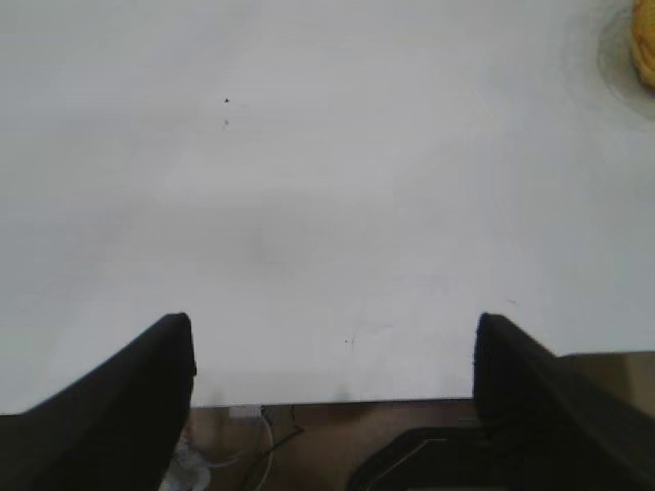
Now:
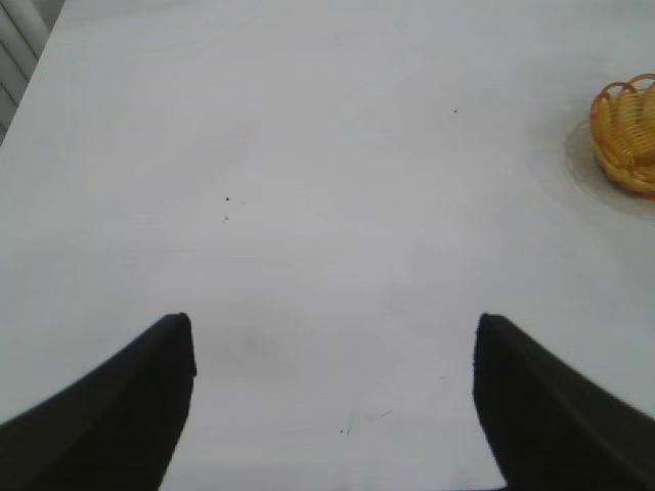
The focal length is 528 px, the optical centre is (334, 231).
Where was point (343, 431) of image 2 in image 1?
[346, 341]
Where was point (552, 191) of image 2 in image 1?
[578, 94]
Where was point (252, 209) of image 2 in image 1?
[254, 109]
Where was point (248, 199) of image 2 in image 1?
[249, 99]
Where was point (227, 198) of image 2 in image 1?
[227, 100]
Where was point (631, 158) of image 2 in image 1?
out of view
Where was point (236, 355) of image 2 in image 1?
[241, 265]
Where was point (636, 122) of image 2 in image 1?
out of view
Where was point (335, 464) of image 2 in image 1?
[337, 372]
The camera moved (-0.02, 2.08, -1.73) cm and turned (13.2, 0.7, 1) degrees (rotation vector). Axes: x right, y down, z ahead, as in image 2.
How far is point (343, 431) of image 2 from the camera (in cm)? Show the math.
Same point in image 1: (346, 341)
Lens distortion: small
With the camera's turn undone = (346, 341) rotated by (-13.2, -0.7, -1) degrees = (343, 477)
Disparity in y = 477 − 431 = 46 px
Pixels from centre = 477 − 231 = 246 px
Depth = (focal length × move down − pixels from centre × move ahead) ÷ disparity = (528 × 2.08 − 246 × (-1.73)) ÷ 46 = (1098.24 − (-425.58)) ÷ 46 = 1523.82 ÷ 46 = 33.1 cm
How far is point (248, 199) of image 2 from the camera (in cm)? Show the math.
Same point in image 1: (249, 99)
Lens distortion: small
With the camera's turn undone = (249, 99) rotated by (-13.2, -0.7, -1) degrees = (244, 225)
Disparity in y = 225 − 199 = 26 px
Pixels from centre = 225 − 231 = -6 px
Depth = (focal length × move down − pixels from centre × move ahead) ÷ disparity = (528 × 2.08 − (-6) × (-1.73)) ÷ 26 = (1098.24 − 10.38) ÷ 26 = 1087.86 ÷ 26 = 41.8 cm
